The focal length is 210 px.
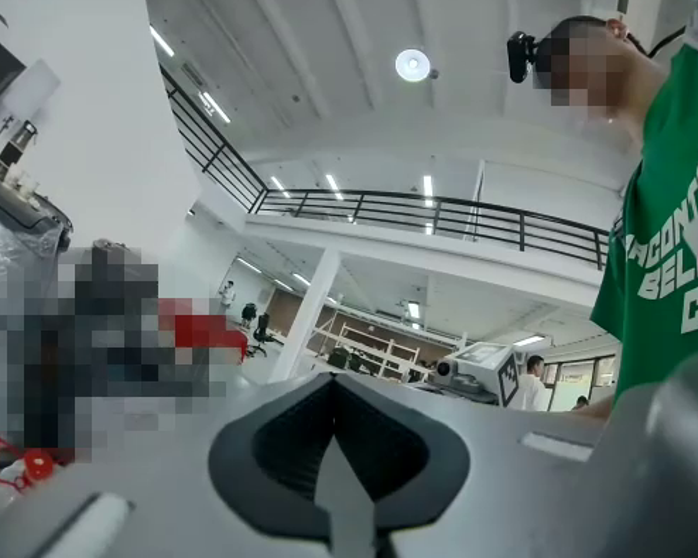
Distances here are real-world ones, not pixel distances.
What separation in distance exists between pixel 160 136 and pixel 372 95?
4.43 meters

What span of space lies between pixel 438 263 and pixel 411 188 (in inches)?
163.78

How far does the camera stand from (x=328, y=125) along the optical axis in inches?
192.06

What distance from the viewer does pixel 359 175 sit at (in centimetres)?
625.2

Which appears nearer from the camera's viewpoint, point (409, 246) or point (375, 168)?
point (409, 246)

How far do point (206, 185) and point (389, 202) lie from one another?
3.20 metres

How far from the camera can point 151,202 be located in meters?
1.49

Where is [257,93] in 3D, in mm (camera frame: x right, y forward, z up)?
(-2378, 4357, 5032)

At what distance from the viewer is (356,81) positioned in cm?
371.8

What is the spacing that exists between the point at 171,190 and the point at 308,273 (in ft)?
14.94

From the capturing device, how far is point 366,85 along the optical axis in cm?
374.1

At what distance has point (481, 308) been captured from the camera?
392.4 centimetres

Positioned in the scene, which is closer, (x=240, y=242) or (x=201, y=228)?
(x=201, y=228)

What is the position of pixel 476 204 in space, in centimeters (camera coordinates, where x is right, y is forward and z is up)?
(192.1, 286.4, 110.8)

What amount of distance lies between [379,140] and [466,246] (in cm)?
343.2

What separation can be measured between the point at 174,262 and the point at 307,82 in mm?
5176

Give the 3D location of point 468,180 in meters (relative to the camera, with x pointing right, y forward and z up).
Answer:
(3.058, 4.798, 2.491)

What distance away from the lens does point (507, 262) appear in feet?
7.44

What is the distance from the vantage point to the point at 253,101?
4579 mm

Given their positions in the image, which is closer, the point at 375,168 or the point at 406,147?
the point at 406,147

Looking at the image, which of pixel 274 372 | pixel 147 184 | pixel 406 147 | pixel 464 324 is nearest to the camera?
pixel 147 184

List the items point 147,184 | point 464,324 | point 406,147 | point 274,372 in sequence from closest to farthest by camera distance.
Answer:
point 147,184
point 274,372
point 406,147
point 464,324

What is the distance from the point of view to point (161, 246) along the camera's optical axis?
1.70 meters
